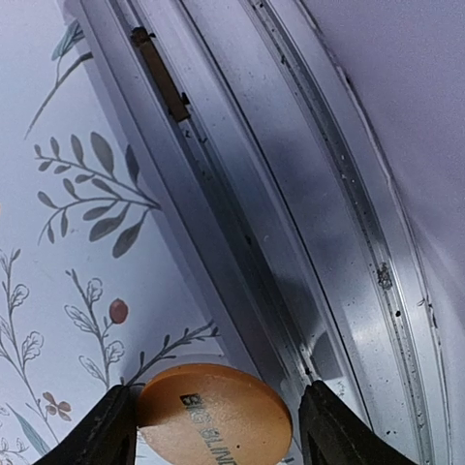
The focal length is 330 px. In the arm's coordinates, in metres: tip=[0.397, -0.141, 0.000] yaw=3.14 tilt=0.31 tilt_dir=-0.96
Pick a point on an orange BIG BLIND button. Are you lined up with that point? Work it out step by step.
Orange BIG BLIND button: at (204, 414)
Going straight down, the gripper lands at: (218, 399)
Offset right in the picture ≈ -0.002 m
Offset up in the picture ≈ 0.003 m
Picture right, in the arm's axes = (cos(yaw), sin(yaw)) = (cos(3.14), sin(3.14)) = (-1.000, 0.002)
Picture up, in the arm's axes = (-sin(yaw), cos(yaw)) = (-0.002, -1.000)
Move = offset right × picture right + offset up × picture up = -0.002 × (-1.000, 0.002) + 0.003 × (-0.002, -1.000) = (0.002, -0.003) m
New position = tip + move = (0.397, -0.141) + (0.002, -0.003) = (0.399, -0.144) m
Distance to move = √(0.002² + (-0.003)²) = 0.004 m
Lined up (within 0.02 m)? 0.004 < 0.02, so yes
